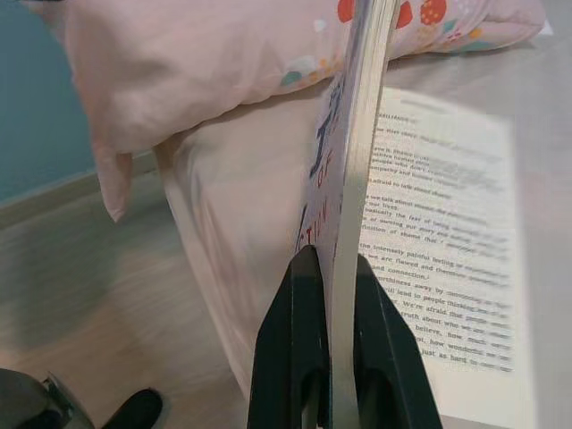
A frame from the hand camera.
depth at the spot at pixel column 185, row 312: 0.853 metres
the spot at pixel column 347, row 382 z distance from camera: 0.069 metres
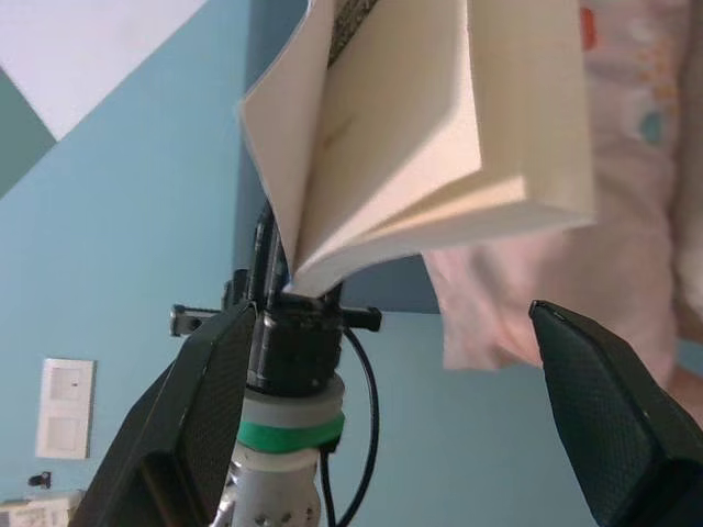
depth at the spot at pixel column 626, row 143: 0.324 metres
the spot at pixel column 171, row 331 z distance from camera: 0.198 metres
